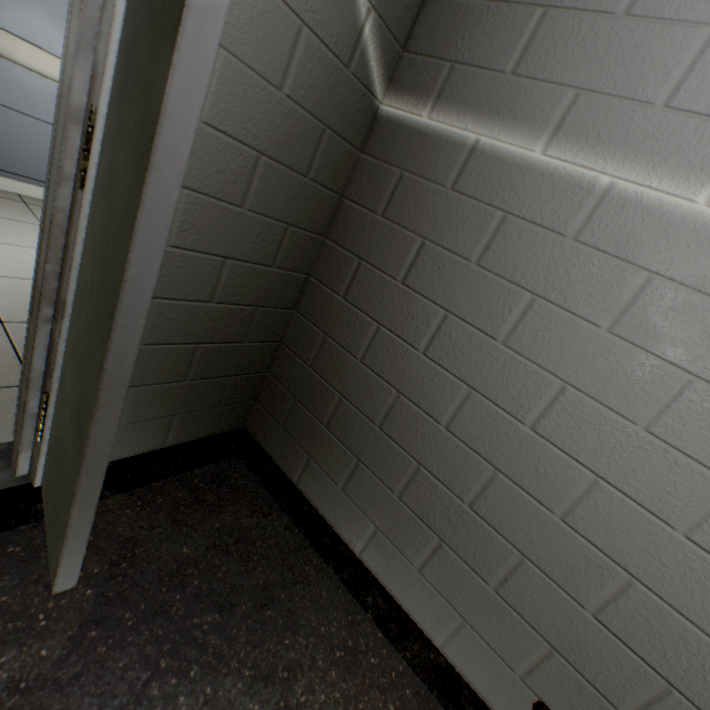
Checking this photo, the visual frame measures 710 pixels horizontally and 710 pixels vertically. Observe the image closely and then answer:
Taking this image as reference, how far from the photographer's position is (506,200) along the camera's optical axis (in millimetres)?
1049

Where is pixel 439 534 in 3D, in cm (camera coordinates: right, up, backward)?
(29, -62, -122)

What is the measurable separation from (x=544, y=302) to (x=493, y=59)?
74 cm

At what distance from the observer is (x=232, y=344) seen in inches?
55.4

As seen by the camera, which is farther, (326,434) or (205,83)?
(326,434)

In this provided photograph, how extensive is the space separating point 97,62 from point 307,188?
2.08 ft

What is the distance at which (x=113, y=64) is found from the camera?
2.33ft

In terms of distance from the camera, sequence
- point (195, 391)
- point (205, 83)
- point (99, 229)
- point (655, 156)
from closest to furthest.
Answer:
point (205, 83), point (99, 229), point (655, 156), point (195, 391)

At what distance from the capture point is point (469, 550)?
116 centimetres

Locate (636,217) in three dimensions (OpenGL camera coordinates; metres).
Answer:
(0.70, 0.34, -0.88)

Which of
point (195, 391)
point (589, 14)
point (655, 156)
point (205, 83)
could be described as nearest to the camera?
point (205, 83)

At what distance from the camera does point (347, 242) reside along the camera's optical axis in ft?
4.52

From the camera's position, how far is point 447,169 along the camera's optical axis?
1145 mm

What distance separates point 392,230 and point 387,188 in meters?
0.15

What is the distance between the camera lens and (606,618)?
0.96m

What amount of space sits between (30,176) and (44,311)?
332 cm

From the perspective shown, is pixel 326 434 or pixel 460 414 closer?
pixel 460 414

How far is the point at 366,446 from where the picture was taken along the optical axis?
4.51 ft

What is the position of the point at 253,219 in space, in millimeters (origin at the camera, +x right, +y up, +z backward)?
(-331, 443, -1158)

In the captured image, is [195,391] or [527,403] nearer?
[527,403]

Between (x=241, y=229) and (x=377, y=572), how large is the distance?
1349mm

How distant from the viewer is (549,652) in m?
1.04

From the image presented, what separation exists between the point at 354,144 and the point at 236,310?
738 mm
